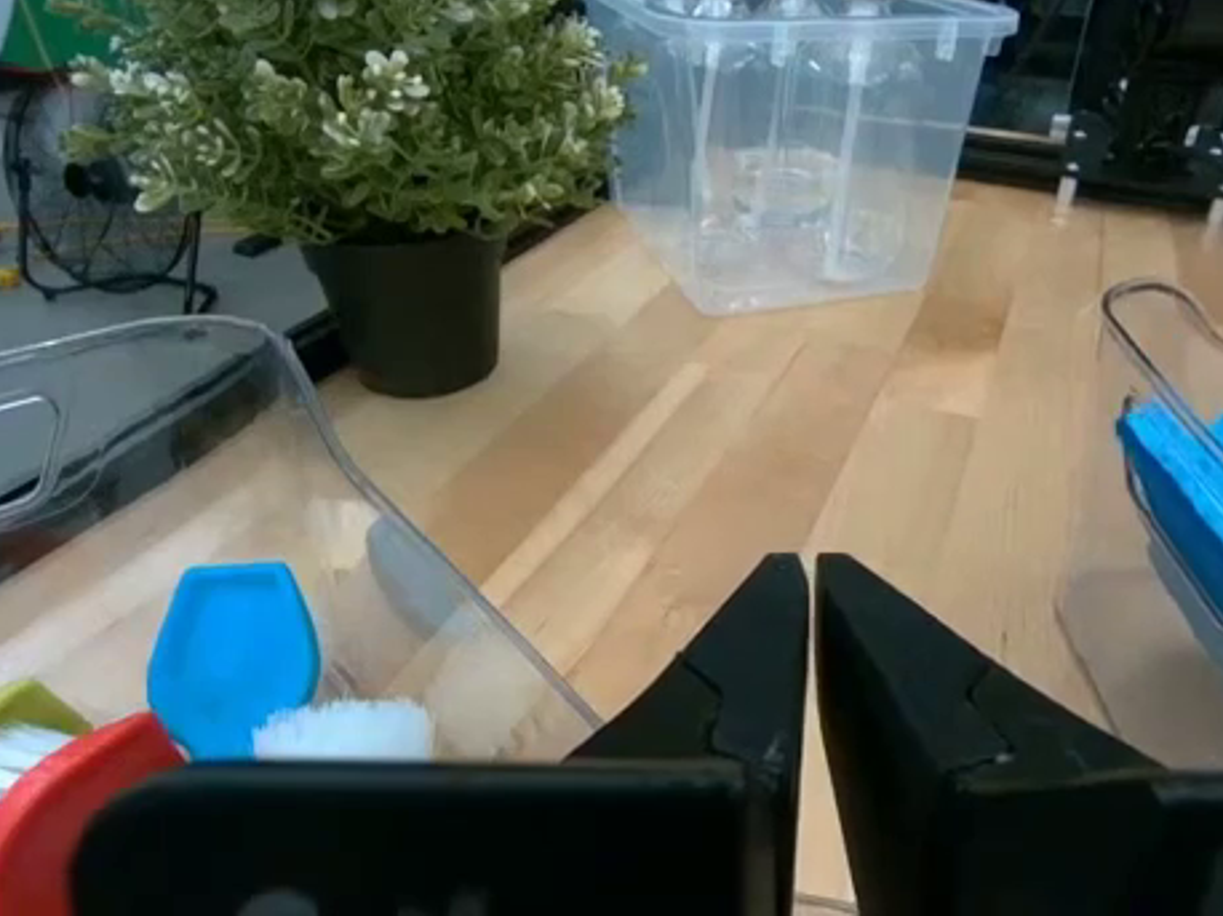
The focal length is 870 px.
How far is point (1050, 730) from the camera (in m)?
0.06
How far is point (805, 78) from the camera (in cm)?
40.7
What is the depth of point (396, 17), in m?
0.28
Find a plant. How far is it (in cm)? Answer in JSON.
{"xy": [369, 97], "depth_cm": 27.1}
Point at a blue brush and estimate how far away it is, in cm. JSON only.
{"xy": [233, 666], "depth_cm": 22.0}
